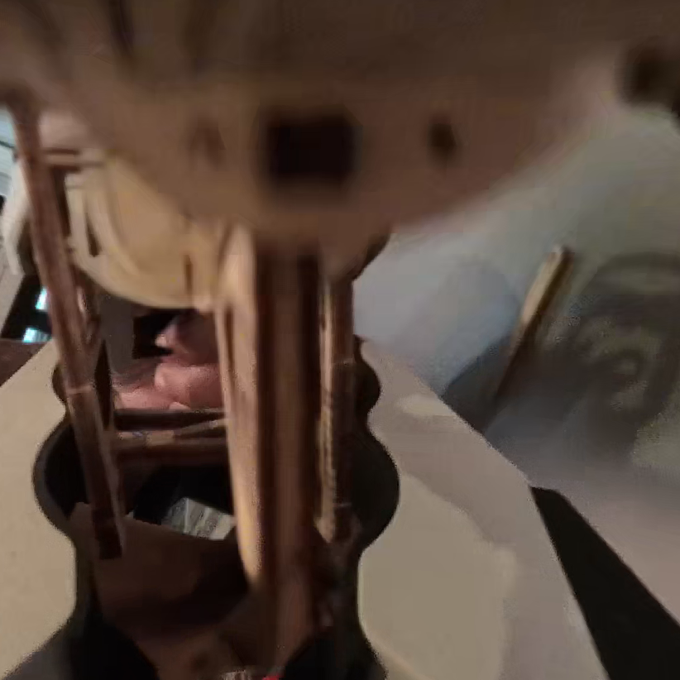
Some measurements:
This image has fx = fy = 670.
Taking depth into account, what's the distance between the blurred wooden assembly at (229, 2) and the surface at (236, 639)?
133 millimeters
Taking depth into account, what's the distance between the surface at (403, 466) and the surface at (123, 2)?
69 millimeters
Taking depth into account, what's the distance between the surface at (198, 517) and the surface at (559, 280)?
287 millimeters
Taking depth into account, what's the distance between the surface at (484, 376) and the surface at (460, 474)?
146 millimeters
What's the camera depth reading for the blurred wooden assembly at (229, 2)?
51 millimeters
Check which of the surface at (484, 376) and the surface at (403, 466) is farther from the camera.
The surface at (484, 376)
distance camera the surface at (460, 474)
97 millimeters
